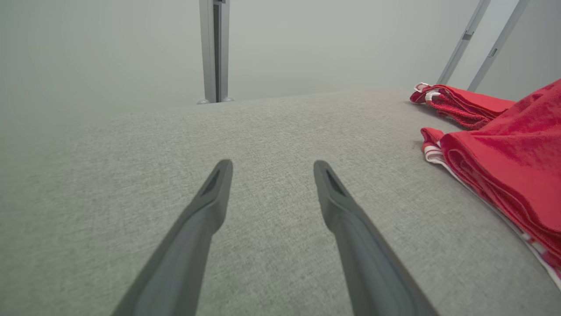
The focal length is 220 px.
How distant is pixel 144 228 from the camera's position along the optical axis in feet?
0.42

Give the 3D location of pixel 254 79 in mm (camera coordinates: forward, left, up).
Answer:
(638, 78, 209)

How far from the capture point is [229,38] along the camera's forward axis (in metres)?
0.54

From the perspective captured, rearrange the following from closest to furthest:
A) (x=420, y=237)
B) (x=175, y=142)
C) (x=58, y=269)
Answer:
(x=58, y=269)
(x=420, y=237)
(x=175, y=142)

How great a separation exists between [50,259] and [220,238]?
0.09 meters

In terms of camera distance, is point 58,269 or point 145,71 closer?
point 58,269

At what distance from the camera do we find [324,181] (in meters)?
0.09

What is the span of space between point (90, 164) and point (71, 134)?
74 millimetres

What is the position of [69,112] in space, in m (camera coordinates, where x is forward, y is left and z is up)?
(0.461, 0.477, 0.082)

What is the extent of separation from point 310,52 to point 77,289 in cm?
70.2

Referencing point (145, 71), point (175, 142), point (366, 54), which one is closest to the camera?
point (175, 142)

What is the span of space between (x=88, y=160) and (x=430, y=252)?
0.892 ft

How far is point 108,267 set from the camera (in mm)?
107

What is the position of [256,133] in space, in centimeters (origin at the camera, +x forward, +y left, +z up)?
(23.4, 2.7, 1.8)

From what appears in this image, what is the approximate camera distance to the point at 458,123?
33.1 cm

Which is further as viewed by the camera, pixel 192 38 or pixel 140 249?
pixel 192 38

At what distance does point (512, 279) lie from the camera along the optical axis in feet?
0.43

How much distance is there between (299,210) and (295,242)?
2.5cm

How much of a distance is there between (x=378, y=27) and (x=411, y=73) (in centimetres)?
33.0

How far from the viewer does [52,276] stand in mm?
100

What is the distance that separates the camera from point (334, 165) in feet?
0.65

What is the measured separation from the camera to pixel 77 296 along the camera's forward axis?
95mm

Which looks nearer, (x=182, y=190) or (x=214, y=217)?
(x=214, y=217)
